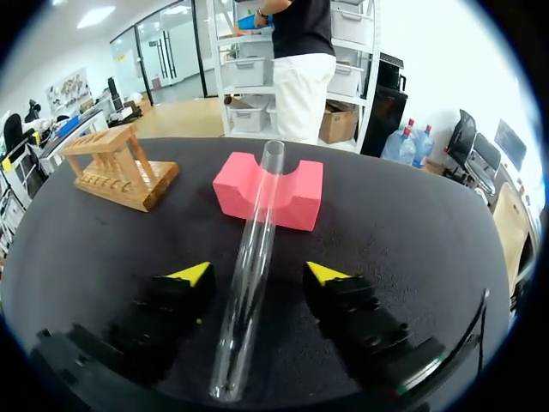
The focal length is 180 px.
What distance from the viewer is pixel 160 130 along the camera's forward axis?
6.980 ft

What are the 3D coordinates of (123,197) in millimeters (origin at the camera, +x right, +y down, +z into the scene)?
(-160, -3, 161)

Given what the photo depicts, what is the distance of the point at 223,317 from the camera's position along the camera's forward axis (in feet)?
0.323

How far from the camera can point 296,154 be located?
21.9 cm

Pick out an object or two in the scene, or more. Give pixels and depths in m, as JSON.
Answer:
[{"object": "pink block", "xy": [300, 202], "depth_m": 0.123}]

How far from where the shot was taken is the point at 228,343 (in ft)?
0.266

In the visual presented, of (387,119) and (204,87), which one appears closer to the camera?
(387,119)

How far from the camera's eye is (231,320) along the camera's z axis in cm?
9.5

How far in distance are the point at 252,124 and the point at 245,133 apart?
0.109 metres

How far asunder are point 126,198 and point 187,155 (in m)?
0.102

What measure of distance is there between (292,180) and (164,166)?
150 mm

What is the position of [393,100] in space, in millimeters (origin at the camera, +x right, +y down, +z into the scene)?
(1046, -804, 1022)

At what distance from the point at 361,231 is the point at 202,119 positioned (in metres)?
2.537

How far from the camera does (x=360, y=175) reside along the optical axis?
19.0cm

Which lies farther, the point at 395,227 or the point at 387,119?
the point at 387,119

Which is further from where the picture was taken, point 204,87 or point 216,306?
point 204,87

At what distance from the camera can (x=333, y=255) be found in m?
0.127

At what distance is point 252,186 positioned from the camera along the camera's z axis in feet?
0.467
